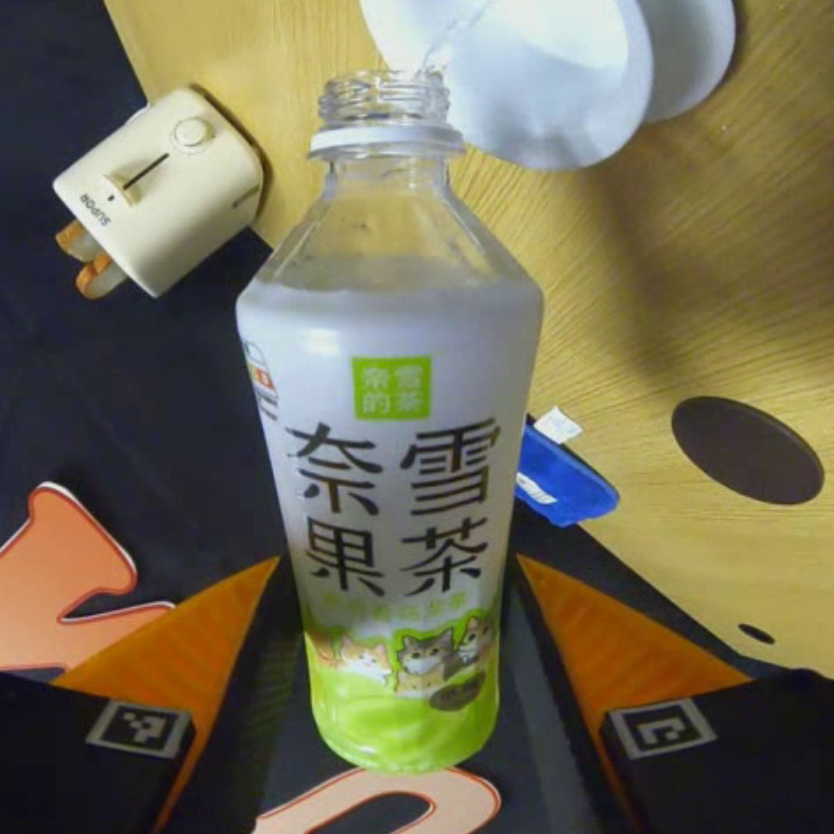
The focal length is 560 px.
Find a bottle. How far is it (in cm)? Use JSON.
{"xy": [390, 305], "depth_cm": 8.5}
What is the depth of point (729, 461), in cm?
32.7
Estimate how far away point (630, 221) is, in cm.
24.2
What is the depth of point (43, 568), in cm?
54.2
